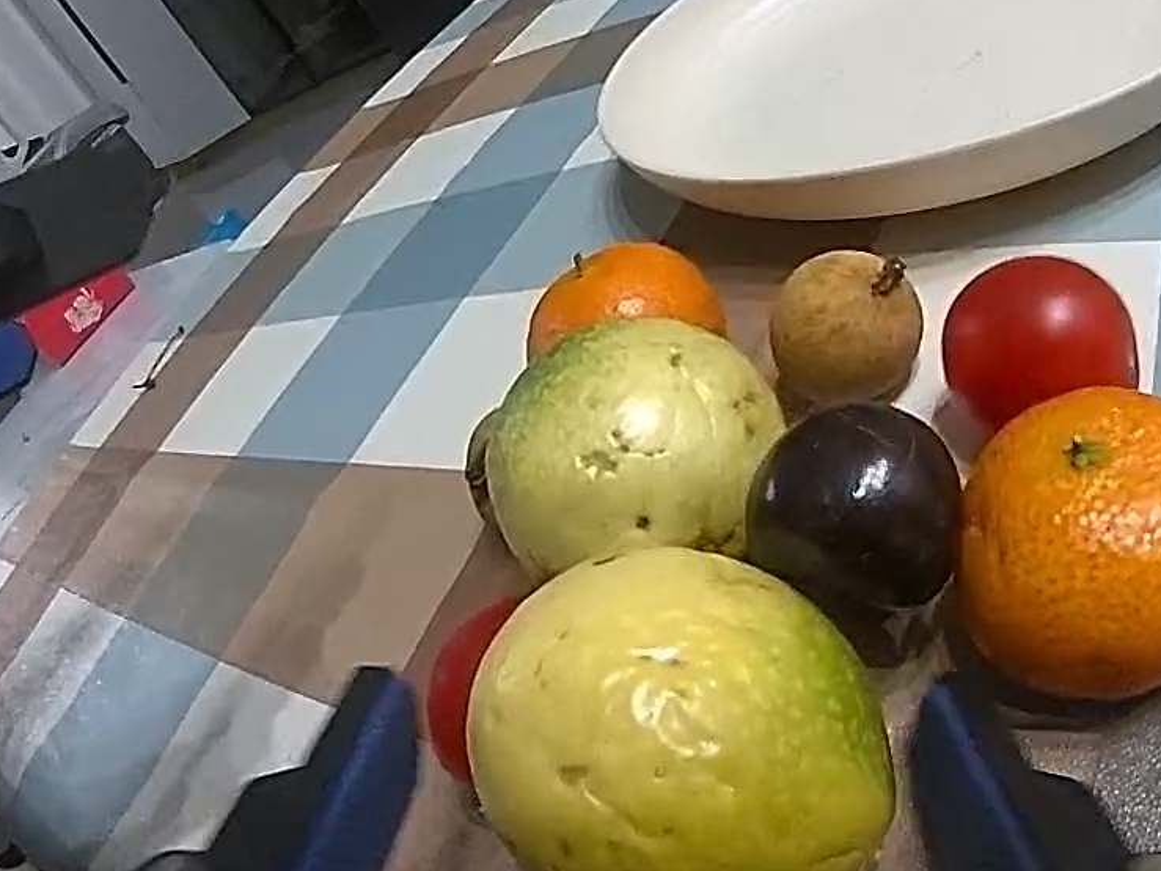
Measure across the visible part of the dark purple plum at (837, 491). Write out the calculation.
True size ~ 2.8 cm
Opposite edges: (777, 441), (948, 584)
Size in the image = sqrt((948 - 777)**2 + (584 - 441)**2) = 223 px
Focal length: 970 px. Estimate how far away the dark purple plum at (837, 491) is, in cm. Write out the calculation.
Distance from the camera = focal length * true size / size in the image = 970 * 2.8 / 223 = 12.2 cm
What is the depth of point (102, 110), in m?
1.725
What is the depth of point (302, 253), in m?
0.396
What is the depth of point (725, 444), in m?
0.136
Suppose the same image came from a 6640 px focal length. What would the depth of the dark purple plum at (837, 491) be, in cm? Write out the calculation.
Distance from the camera = focal length * true size / size in the image = 6640 * 2.8 / 223 = 83.4 cm
